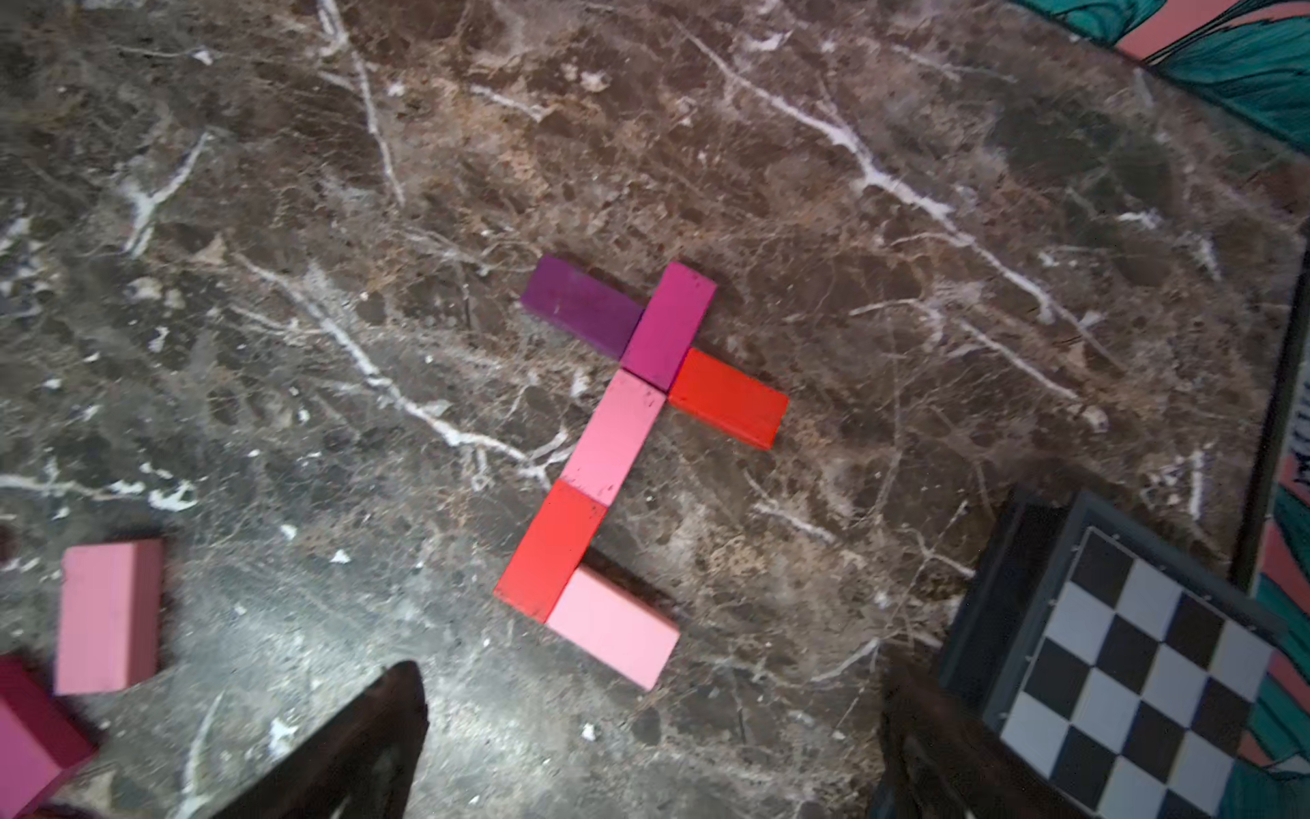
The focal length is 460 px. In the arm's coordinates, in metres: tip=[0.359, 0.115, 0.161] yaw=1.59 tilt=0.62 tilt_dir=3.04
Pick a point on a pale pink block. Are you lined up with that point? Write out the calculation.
Pale pink block: pixel (602, 618)
Where the gripper would land if it went straight down: (628, 569)
Gap right in the picture ≈ -0.013 m
Gap up in the picture ≈ -0.020 m
Picture right, in the arm's axes = (cos(yaw), sin(yaw)) = (cos(1.59), sin(1.59)) = (-0.019, 1.000)
Picture up, in the arm's axes = (-sin(yaw), cos(yaw)) = (-1.000, -0.019)
Move = gap right × picture right + gap up × picture up = -0.013 × (-0.019, 1.000) + (-0.020) × (-1.000, -0.019) = (0.020, -0.013) m
Target = tip + move = (0.359, 0.115) + (0.020, -0.013) = (0.379, 0.102) m
Distance to move = √(0.020² + (-0.013)²) = 0.024 m
Lined up (within 0.02 m)? 0.024 ≥ 0.02, so no
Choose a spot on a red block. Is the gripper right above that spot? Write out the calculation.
Red block: pixel (570, 516)
Where the gripper would land if it went straight down: (628, 569)
Gap right in the picture ≈ -0.030 m
Gap up in the picture ≈ 0.027 m
Picture right, in the arm's axes = (cos(yaw), sin(yaw)) = (cos(1.59), sin(1.59)) = (-0.019, 1.000)
Picture up, in the arm's axes = (-sin(yaw), cos(yaw)) = (-1.000, -0.019)
Move = gap right × picture right + gap up × picture up = -0.030 × (-0.019, 1.000) + 0.027 × (-1.000, -0.019) = (-0.026, -0.031) m
Target = tip + move = (0.359, 0.115) + (-0.026, -0.031) = (0.333, 0.084) m
Distance to move = √((-0.026)² + (-0.031)²) = 0.040 m
Lined up (within 0.02 m)? 0.040 ≥ 0.02, so no
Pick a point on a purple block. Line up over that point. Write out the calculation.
Purple block: pixel (566, 297)
Where the gripper would land if it went straight down: (628, 569)
Gap right in the picture ≈ -0.035 m
Gap up in the picture ≈ 0.132 m
Picture right, in the arm's axes = (cos(yaw), sin(yaw)) = (cos(1.59), sin(1.59)) = (-0.019, 1.000)
Picture up, in the arm's axes = (-sin(yaw), cos(yaw)) = (-1.000, -0.019)
Move = gap right × picture right + gap up × picture up = -0.035 × (-0.019, 1.000) + 0.132 × (-1.000, -0.019) = (-0.131, -0.038) m
Target = tip + move = (0.359, 0.115) + (-0.131, -0.038) = (0.228, 0.077) m
Distance to move = √((-0.131)² + (-0.038)²) = 0.136 m
Lined up to begin with (within 0.02 m)? 0.136 ≥ 0.02, so no
